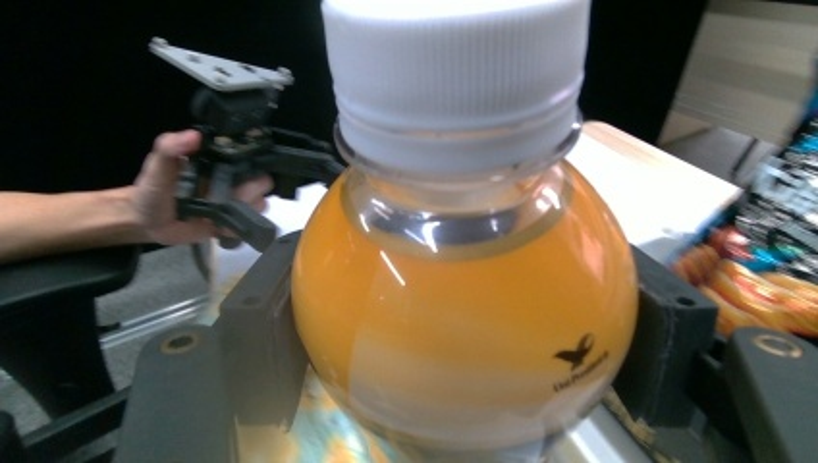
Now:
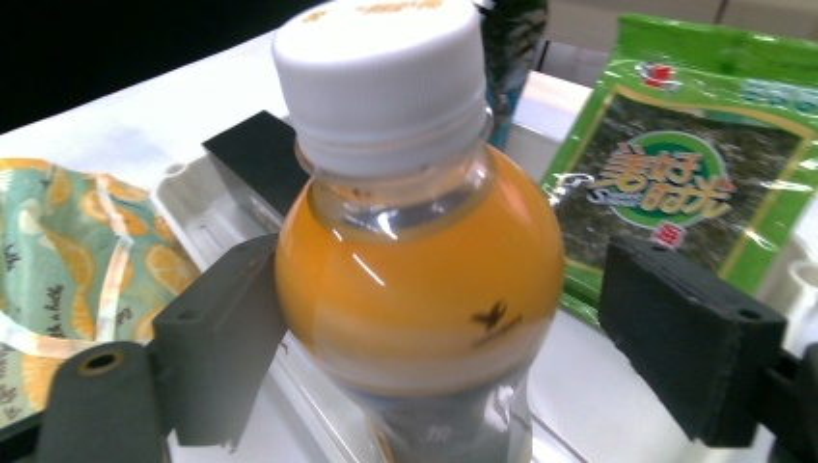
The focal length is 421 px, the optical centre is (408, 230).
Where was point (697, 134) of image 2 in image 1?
out of view
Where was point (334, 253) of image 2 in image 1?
moved
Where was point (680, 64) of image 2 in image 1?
out of view
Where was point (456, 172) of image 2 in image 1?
moved
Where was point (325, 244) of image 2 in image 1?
moved
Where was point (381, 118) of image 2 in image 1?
moved
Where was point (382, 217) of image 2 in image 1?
moved
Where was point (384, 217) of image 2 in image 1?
moved
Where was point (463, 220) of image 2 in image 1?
moved
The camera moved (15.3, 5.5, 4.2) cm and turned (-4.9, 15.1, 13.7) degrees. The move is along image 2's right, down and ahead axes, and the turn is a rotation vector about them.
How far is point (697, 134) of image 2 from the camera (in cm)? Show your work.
Match in image 1: out of view, so can't triangulate
Depth by eye ≈ 19.9 cm
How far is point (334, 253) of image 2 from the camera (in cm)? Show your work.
Match in image 1: it moved, so can't triangulate
Depth by eye ≈ 7.6 cm
